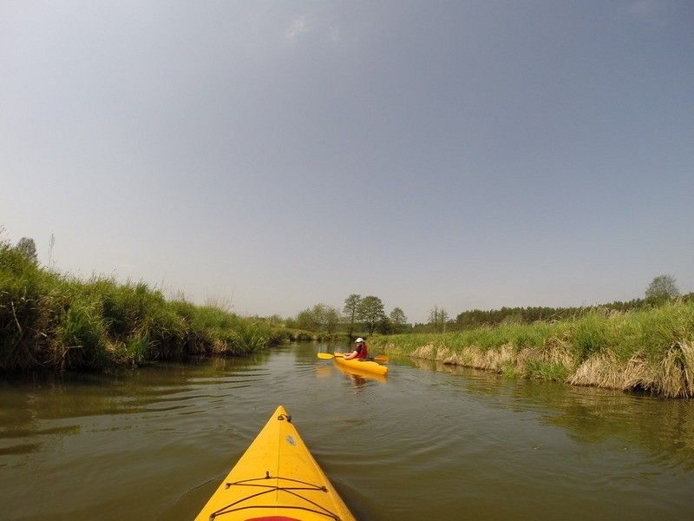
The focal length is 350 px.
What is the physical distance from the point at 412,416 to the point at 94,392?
17.9 ft

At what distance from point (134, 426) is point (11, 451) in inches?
50.9

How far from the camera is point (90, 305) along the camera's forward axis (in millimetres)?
7457

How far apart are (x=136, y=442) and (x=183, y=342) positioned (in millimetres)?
8090

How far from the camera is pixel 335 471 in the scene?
3641mm

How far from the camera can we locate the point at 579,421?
5688 millimetres

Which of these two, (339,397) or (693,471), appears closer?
(693,471)

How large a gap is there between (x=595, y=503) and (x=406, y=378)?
336 inches

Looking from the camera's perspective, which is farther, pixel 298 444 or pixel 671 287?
pixel 671 287

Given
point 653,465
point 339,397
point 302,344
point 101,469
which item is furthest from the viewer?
point 302,344

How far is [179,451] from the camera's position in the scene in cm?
389

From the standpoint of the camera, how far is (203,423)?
5.01 meters

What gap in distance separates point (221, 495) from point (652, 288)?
48.7 metres

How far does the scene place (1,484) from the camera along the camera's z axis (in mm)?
2811

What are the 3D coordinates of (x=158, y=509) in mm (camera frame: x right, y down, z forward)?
(-1444, 1902, 2662)

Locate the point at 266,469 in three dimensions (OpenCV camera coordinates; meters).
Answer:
(-0.61, 1.58, 2.63)

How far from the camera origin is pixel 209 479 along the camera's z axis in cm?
323

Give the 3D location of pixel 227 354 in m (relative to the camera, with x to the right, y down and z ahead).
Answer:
(-5.10, 4.02, 14.86)

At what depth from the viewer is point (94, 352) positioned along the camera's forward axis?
23.6 ft

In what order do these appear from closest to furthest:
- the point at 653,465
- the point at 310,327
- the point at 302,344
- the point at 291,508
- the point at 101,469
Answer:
the point at 291,508 → the point at 101,469 → the point at 653,465 → the point at 302,344 → the point at 310,327

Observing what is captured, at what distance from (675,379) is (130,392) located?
1049 centimetres

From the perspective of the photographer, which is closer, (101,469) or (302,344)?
(101,469)

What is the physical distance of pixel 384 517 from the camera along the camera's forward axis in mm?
2734
